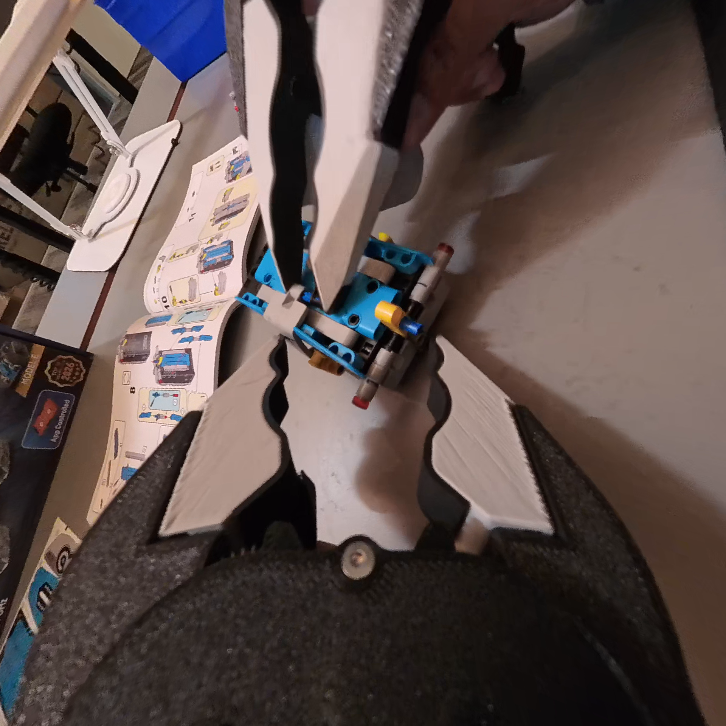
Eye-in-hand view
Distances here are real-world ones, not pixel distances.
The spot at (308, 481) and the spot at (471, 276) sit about 13.8cm from each other.
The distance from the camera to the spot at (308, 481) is 16.4cm.
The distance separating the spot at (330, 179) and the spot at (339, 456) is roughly 12.5cm.
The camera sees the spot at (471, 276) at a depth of 15.6cm.
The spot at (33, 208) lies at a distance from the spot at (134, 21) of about 26.3cm.
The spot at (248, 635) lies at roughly 4.3cm from the camera.
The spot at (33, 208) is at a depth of 34.8cm.
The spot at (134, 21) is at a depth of 37.5cm.
